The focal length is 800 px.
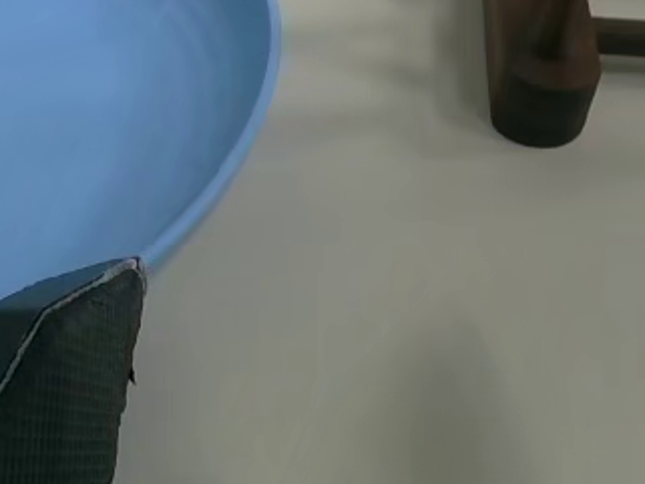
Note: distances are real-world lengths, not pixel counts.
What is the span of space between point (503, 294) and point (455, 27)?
0.297ft

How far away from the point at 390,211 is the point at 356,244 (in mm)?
12

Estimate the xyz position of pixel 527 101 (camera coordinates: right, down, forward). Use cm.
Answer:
(4.6, -3.2, 17.9)

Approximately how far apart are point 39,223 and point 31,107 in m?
0.04

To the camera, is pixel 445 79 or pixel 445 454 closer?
pixel 445 454

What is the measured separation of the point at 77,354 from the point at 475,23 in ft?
0.55

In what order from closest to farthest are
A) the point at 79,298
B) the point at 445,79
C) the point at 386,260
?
the point at 79,298 < the point at 386,260 < the point at 445,79

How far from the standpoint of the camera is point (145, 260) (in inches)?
5.01

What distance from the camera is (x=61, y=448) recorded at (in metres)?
0.08

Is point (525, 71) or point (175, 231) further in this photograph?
point (525, 71)

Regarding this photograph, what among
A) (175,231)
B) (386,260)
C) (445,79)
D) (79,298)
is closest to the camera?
(79,298)

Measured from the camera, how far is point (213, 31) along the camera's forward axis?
193 mm

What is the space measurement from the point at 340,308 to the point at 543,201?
54mm

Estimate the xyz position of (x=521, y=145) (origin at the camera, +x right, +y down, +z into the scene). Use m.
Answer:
(0.046, -0.023, 0.185)

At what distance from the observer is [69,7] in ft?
0.68

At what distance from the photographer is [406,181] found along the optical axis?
17.7 centimetres

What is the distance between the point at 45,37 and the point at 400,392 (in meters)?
0.13

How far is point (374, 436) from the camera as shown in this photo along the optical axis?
0.14 meters

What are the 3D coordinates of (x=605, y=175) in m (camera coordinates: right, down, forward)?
(0.064, -0.015, 0.180)

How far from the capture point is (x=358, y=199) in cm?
17.3

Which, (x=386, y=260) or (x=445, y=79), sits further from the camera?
(x=445, y=79)

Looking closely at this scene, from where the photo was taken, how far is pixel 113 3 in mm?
206

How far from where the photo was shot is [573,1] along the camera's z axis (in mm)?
172
